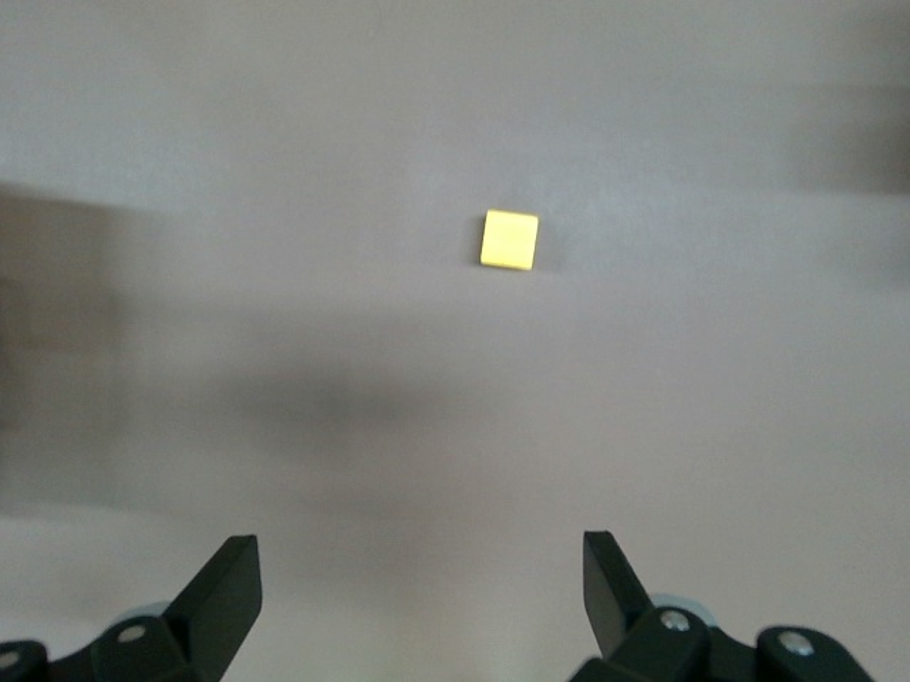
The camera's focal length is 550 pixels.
[request] What would it take, sideways and vertically, for the arm to point at the block?
[reply] right: 6.3 cm, up: 11.6 cm
[request] In the approach direction, what's the distance between the fingertips and the block?
[reply] 38.0 cm
